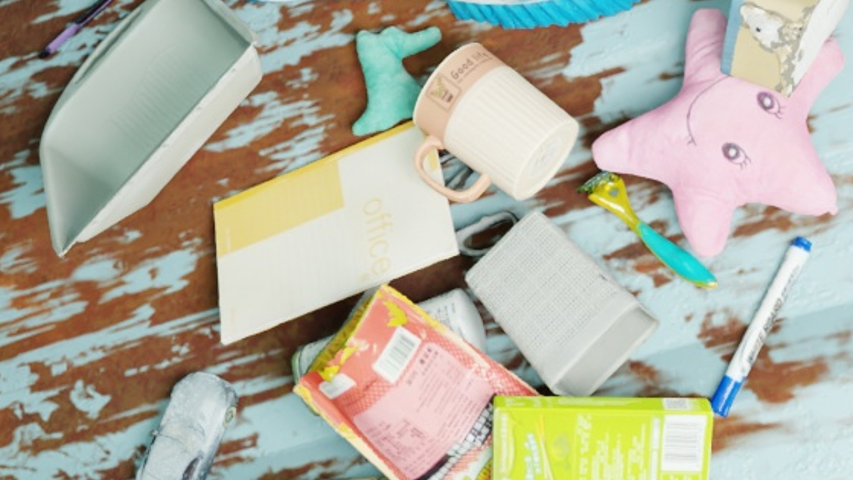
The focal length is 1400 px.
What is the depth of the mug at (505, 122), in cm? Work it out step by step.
Opposite edges: (422, 85), (548, 183)
Real span ≈ 12.5 cm
Span in pixels = √((548 - 422)² + (183 - 85)²) = 160 px
Depth = focal length · real span / span in pixels = 1400 · 12.5 / 160 = 109.4 cm
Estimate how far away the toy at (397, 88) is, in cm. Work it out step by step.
Opposite edges: (386, 27), (385, 130)
Real span ≈ 8.7 cm
Span in pixels = √((386 - 385)² + (130 - 27)²) = 103 px
Depth = focal length · real span / span in pixels = 1400 · 8.7 / 103 = 118.3 cm
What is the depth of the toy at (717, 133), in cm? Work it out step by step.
Opposite edges: (592, 158), (819, 158)
Real span ≈ 17.1 cm
Span in pixels = 819 - 592 = 227 px
Depth = focal length · real span / span in pixels = 1400 · 17.1 / 227 = 105.5 cm
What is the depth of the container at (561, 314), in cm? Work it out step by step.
Opposite edges: (496, 243), (617, 369)
Real span ≈ 13.2 cm
Span in pixels = √((617 - 496)² + (369 - 243)²) = 175 px
Depth = focal length · real span / span in pixels = 1400 · 13.2 / 175 = 105.6 cm
